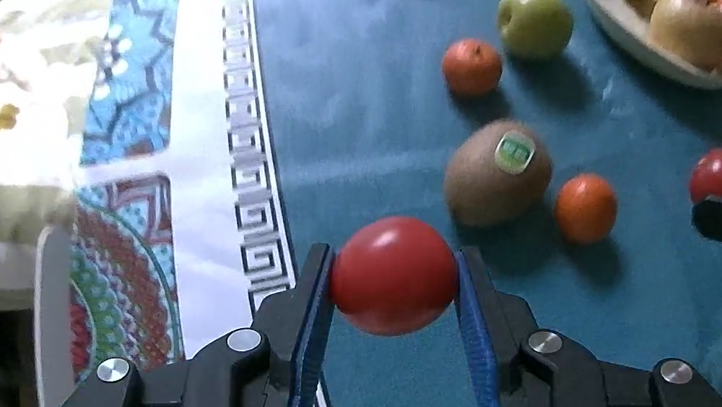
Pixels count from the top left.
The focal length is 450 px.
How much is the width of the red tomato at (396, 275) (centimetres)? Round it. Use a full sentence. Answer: Edge to edge, the red tomato at (396, 275) spans 3 cm.
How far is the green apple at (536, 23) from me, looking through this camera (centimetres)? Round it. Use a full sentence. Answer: The camera sees the green apple at (536, 23) at a depth of 28 cm.
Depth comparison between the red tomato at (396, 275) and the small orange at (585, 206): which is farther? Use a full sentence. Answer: Measured from the camera, the farther of the red tomato at (396, 275) and the small orange at (585, 206) is the small orange.
